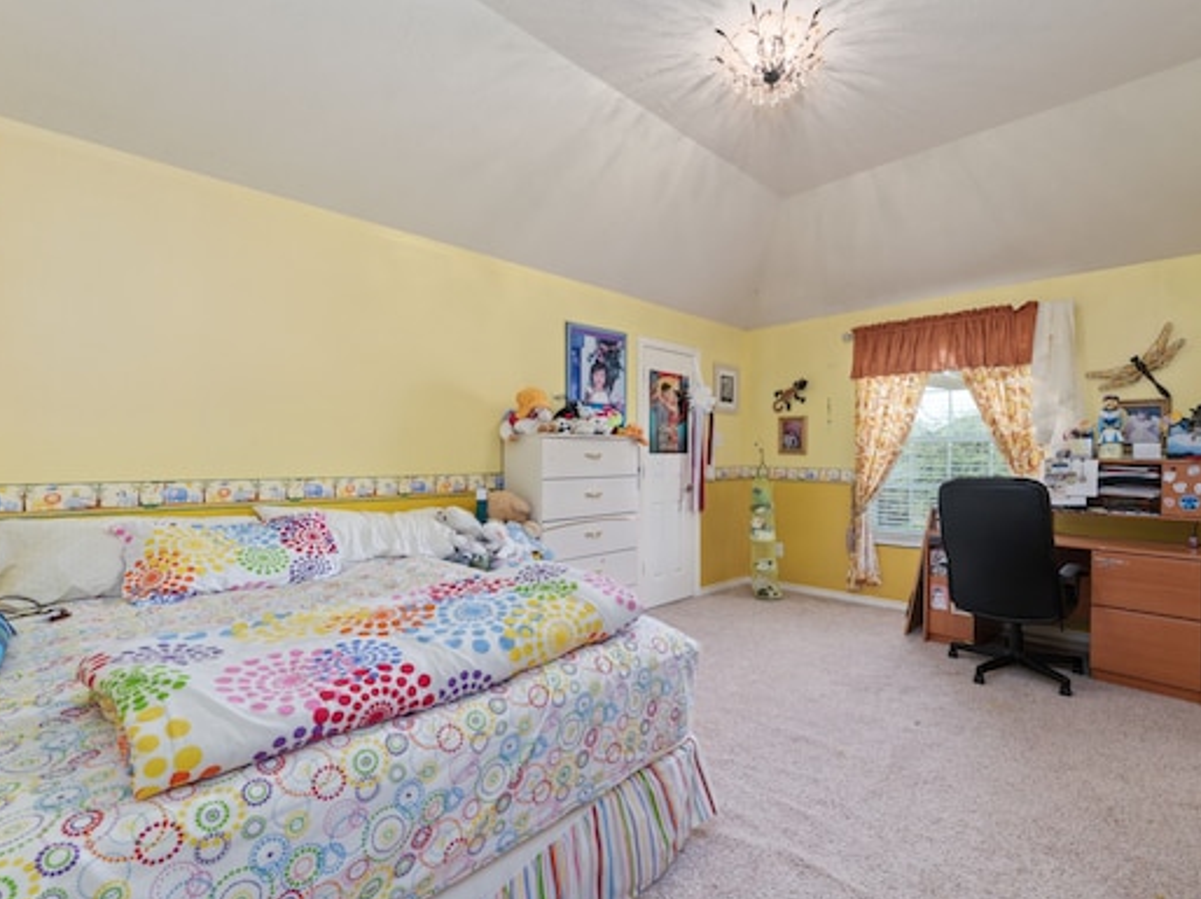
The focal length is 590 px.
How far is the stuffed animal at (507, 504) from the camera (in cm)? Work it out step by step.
Edge pixels: (487, 507), (531, 507)
Real span: about 25.1 cm
Span in the image = 531 - 487 = 44 px
Depth = focal length * real span / span in the image = 590 * 25.1 / 44 = 336.6 cm
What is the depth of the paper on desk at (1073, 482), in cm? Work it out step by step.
Edge pixels: (1043, 481), (1097, 481)
Real span: about 31.4 cm
Span in the image = 1097 - 1043 = 54 px
Depth = focal length * real span / span in the image = 590 * 31.4 / 54 = 343.1 cm
